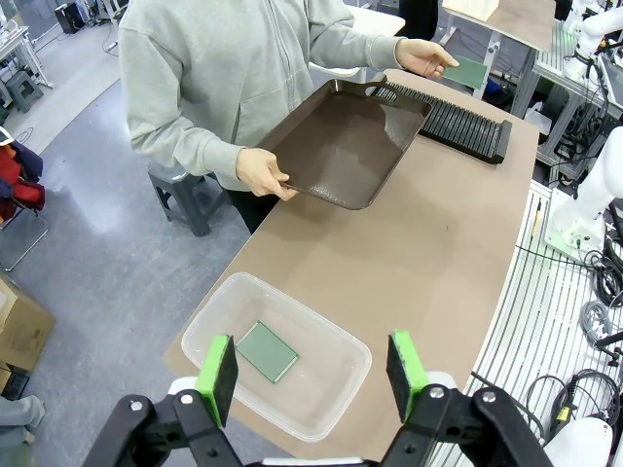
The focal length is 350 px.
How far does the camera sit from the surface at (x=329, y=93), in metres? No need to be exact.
Around 0.84 m.
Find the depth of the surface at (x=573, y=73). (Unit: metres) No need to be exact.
Around 1.37 m.
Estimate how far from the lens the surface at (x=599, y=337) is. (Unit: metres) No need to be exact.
Around 0.77 m.
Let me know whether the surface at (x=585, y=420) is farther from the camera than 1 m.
Nope.
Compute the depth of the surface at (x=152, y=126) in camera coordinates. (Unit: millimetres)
Around 644 mm.
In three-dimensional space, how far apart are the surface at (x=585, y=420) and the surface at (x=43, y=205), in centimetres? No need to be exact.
Around 286 cm.
